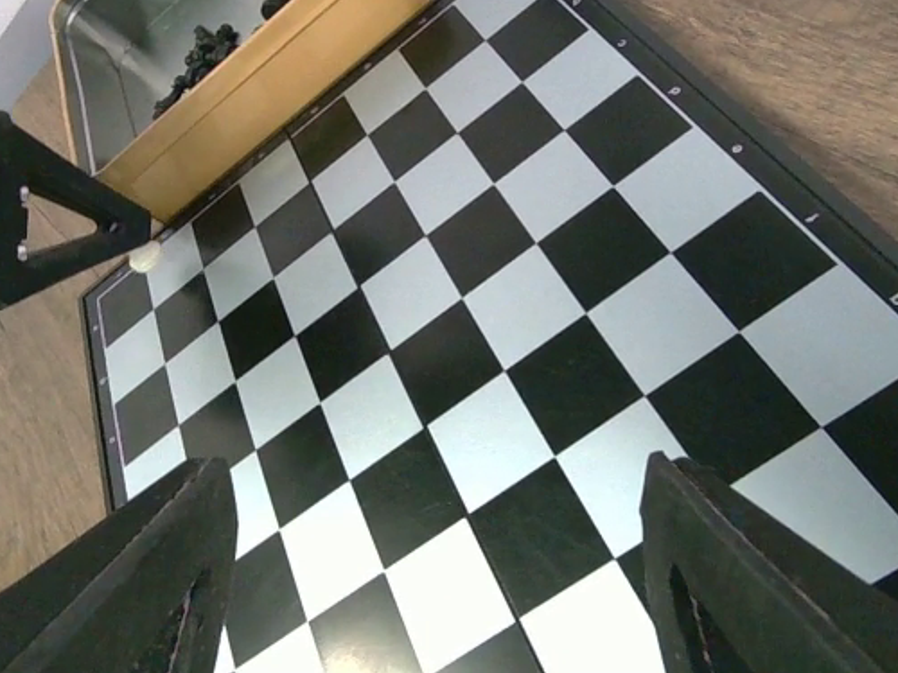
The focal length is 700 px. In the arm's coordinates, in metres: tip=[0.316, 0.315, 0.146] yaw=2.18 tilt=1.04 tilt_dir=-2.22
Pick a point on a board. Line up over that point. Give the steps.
Board: pixel (523, 266)
Going straight down, the gripper lands at: (637, 572)
Error right in the image ≈ -0.024 m
Error up in the image ≈ 0.095 m
Image right, in the arm's axes = (cos(yaw), sin(yaw)) = (cos(2.18), sin(2.18)) = (-0.572, 0.820)
Image up, in the arm's axes = (-sin(yaw), cos(yaw)) = (-0.820, -0.572)
Move = error right × image right + error up × image up = -0.024 × (-0.572, 0.820) + 0.095 × (-0.820, -0.572) = (-0.064, -0.074) m
New position = tip + move = (0.316, 0.315) + (-0.064, -0.074) = (0.252, 0.241) m
Length of the move = √((-0.064)² + (-0.074)²) = 0.098 m
Already lined up (within 0.02 m)? 0.098 ≥ 0.02, so no
